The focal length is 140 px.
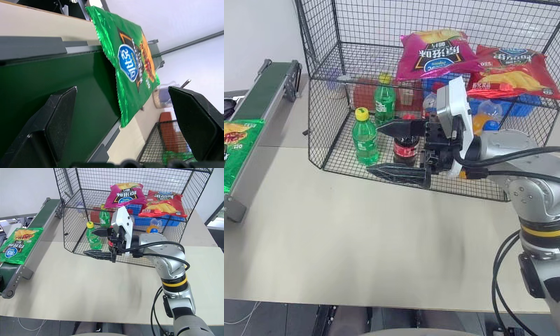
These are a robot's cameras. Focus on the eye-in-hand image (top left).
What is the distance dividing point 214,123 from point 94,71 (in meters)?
0.102

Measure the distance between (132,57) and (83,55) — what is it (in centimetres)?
7.2

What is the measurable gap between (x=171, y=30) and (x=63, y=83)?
0.855 meters

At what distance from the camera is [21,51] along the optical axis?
0.084 m

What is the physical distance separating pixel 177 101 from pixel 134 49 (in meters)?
0.111

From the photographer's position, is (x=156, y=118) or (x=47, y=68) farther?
(x=156, y=118)

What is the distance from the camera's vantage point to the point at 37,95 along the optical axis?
0.089 m

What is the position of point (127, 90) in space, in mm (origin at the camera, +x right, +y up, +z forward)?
(17, -7, 153)

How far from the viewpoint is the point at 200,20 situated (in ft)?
2.445

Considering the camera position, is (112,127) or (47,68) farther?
(112,127)

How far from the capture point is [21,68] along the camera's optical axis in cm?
8.3

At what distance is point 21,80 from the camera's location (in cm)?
8.2

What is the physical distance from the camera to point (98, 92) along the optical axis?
0.437 ft

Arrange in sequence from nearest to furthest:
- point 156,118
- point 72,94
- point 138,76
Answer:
1. point 72,94
2. point 138,76
3. point 156,118

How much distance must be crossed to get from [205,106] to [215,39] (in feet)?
2.947

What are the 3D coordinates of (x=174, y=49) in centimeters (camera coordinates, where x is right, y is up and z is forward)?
(37.4, 21.0, 81.7)

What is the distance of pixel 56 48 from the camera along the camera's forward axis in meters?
0.105

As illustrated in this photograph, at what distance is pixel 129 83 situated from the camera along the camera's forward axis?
0.522 ft

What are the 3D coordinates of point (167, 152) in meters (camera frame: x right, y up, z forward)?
(0.195, -0.238, 0.477)

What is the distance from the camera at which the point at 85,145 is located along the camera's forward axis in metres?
0.110

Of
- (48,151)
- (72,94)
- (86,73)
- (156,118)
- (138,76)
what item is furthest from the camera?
(156,118)

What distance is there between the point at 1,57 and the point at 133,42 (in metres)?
0.155
